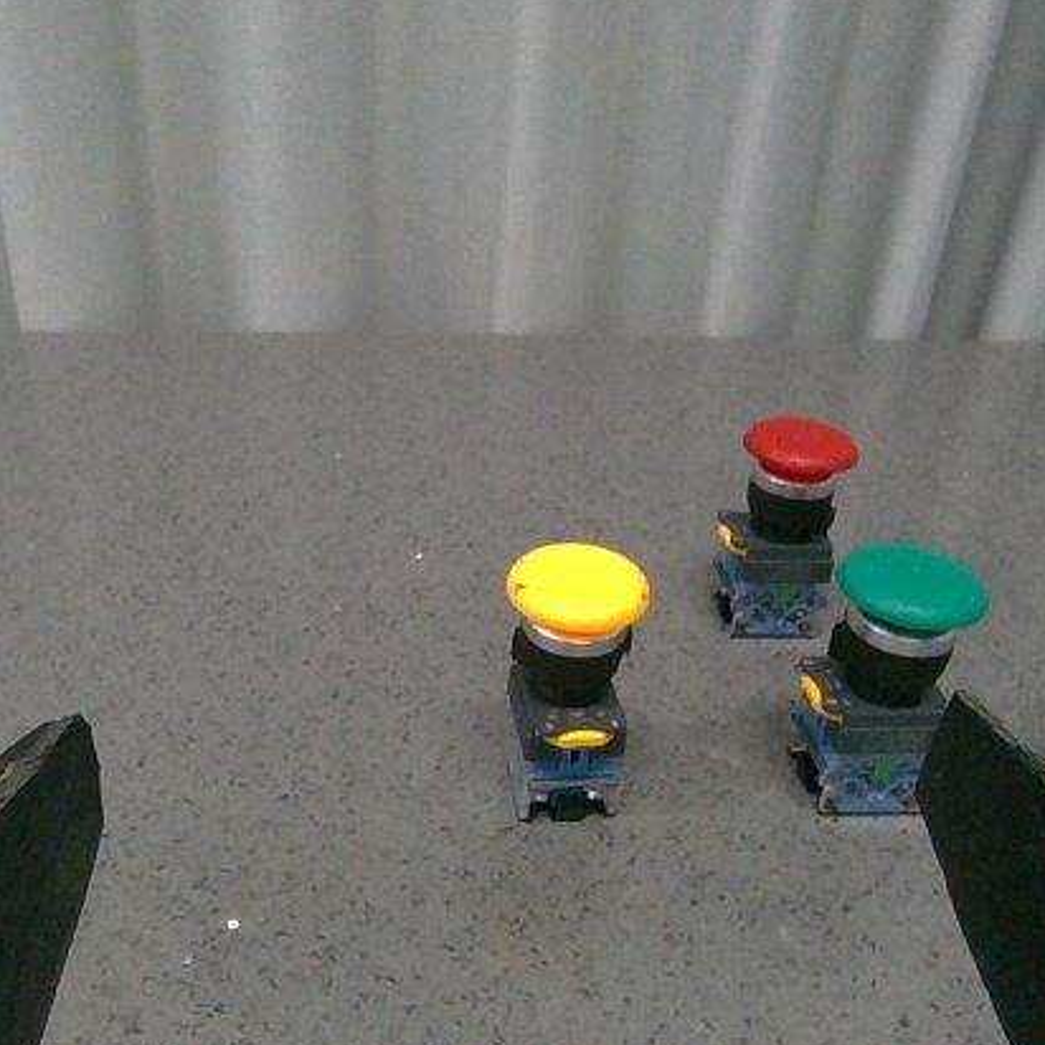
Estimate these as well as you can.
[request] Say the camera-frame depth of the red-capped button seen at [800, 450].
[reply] 0.35 metres.
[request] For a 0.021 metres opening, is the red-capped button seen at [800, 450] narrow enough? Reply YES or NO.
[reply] NO.
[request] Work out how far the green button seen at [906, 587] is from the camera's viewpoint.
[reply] 0.27 metres.
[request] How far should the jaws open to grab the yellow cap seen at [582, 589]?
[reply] 0.04 metres.
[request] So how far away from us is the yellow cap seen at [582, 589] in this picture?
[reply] 0.27 metres.
